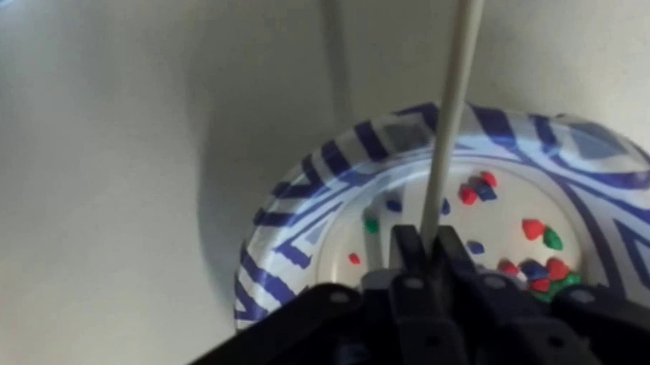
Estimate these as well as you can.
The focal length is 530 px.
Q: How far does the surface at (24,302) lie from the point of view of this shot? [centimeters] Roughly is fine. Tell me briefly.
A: The distance from the camera to the surface at (24,302) is 23 centimeters.
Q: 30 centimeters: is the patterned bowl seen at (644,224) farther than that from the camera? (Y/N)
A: N
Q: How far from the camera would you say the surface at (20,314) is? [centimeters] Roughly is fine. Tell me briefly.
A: The camera sees the surface at (20,314) at a depth of 23 centimeters.
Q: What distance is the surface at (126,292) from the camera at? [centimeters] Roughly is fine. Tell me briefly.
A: The surface at (126,292) lies at roughly 22 centimeters from the camera.
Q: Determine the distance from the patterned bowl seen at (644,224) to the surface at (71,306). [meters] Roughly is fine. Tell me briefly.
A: The patterned bowl seen at (644,224) and the surface at (71,306) are 0.22 meters apart.
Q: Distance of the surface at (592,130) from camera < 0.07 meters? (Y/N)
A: N
